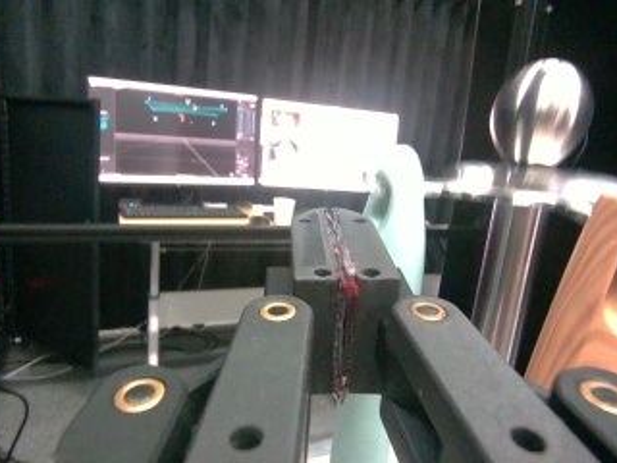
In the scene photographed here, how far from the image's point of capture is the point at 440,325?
71 millimetres

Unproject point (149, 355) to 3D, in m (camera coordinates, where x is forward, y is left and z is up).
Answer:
(1.641, 0.637, -0.497)

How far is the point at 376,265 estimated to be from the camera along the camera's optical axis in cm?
8.7

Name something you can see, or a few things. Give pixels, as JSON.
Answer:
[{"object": "wooden handle", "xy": [608, 284]}]

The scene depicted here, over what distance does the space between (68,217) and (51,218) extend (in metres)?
0.112

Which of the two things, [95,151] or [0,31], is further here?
[0,31]

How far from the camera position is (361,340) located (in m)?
0.085

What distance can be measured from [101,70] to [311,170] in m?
0.990

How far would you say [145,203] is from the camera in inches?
60.07

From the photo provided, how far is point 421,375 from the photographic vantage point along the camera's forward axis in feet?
0.208

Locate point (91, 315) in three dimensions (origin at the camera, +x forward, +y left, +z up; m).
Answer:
(1.475, 0.786, -0.304)

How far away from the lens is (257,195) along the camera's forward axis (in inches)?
66.05

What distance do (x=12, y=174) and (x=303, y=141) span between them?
1.164m

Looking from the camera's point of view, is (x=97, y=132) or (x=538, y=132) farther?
(x=97, y=132)

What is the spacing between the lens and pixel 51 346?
163.7 centimetres

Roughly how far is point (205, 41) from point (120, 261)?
3.533 feet

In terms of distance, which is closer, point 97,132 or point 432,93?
point 97,132

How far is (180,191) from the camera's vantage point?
1.572 m
